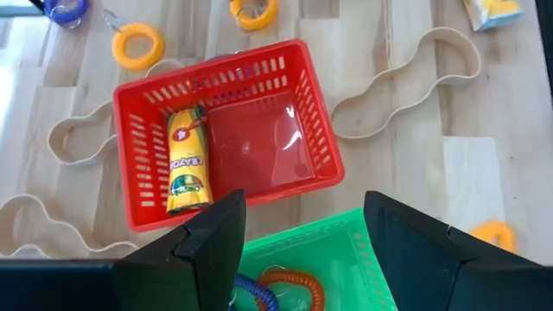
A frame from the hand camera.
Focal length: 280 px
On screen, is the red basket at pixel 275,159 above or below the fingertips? above
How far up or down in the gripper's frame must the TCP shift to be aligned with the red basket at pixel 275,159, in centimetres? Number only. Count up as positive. -3.1
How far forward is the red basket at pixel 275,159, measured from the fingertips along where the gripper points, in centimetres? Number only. 13.6
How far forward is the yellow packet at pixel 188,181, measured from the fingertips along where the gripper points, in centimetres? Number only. 9.2
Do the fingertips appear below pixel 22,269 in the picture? no
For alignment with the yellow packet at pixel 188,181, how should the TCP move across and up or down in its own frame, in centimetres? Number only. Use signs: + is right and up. -7.7, -3.2
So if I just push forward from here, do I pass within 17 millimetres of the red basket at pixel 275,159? no
